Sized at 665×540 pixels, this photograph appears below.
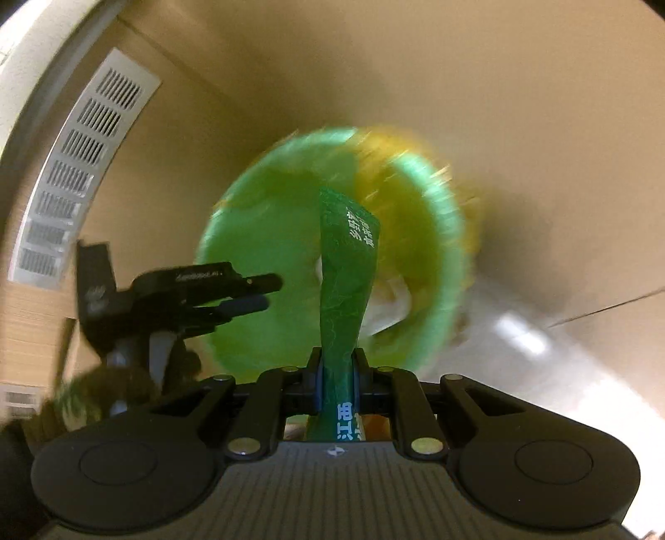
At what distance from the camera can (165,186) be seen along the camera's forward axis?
0.368 metres

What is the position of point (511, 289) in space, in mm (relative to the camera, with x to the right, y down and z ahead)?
(242, 15, 377)

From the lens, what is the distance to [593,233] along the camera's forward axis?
0.580 feet

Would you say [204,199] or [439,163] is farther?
[204,199]

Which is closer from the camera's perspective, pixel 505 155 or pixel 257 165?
pixel 505 155

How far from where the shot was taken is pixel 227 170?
0.434 metres

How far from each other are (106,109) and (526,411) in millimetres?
397

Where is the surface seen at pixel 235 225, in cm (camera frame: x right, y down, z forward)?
(-13.7, -7.4, 40.8)

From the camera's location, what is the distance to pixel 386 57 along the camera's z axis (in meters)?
0.194

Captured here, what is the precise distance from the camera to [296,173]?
0.378m

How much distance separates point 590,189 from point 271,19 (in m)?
0.306

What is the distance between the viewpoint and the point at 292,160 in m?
0.365

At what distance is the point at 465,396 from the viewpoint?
0.238 feet

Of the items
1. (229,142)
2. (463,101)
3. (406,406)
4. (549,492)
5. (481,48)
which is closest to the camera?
(549,492)

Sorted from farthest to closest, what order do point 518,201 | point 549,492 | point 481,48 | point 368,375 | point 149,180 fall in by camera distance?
point 149,180 > point 518,201 > point 481,48 > point 368,375 > point 549,492

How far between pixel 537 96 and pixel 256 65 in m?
0.311

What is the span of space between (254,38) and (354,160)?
18.8 cm

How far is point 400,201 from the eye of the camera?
0.319 m

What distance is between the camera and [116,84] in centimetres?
21.5

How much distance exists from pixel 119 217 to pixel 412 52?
1.264 ft

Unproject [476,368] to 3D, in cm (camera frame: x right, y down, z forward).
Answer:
(21.1, 13.3, 41.5)

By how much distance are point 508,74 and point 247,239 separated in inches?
14.64

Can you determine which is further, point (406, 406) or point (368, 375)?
point (368, 375)
